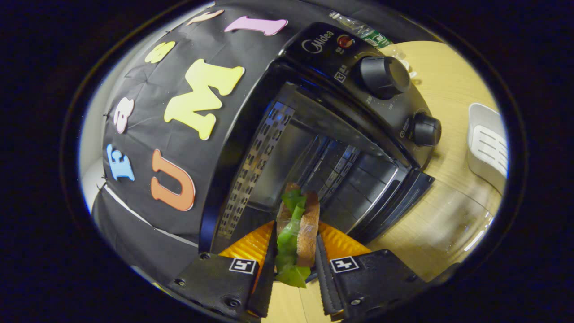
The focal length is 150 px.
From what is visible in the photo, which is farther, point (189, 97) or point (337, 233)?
point (189, 97)

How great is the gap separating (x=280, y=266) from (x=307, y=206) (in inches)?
2.54

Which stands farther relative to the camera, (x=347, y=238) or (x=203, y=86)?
(x=203, y=86)

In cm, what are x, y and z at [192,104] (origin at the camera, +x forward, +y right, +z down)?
(45.3, -40.2, -28.4)

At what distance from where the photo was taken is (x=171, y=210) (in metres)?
0.622

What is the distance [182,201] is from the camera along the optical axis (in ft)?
2.004

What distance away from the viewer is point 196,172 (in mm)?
565

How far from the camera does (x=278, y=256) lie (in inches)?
3.66

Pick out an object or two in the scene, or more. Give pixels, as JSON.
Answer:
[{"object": "wooden table", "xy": [448, 89]}, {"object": "electric oven", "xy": [323, 148]}]

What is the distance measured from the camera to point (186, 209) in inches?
24.92

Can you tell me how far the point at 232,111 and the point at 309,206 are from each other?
0.513 m

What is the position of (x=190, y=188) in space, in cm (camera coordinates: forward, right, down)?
(59.3, -48.8, 13.6)

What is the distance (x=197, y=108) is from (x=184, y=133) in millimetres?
132

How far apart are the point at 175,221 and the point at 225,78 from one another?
970 millimetres

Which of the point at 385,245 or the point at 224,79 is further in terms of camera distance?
the point at 224,79

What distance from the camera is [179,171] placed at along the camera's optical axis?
1.803 feet

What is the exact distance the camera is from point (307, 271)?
85mm

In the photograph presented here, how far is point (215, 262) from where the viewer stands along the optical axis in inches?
2.23
